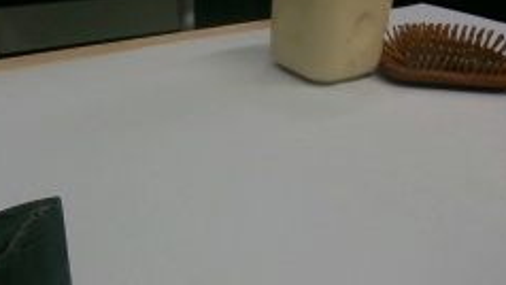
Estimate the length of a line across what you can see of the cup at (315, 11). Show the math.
True span: about 9.8 cm
Edge pixels: (273, 9), (388, 16)
Apparent span = sqrt((388 - 273)^2 + (16 - 9)^2) = 115 px
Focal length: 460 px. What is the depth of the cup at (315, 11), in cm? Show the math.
Distance from the camera = focal length * true span / apparent span = 460 * 9.8 / 115 = 39.2 cm
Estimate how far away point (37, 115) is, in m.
0.33
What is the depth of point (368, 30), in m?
0.39
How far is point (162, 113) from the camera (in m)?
0.35
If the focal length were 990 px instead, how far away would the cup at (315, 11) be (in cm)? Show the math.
Distance from the camera = focal length * true span / apparent span = 990 * 9.8 / 115 = 84.4 cm
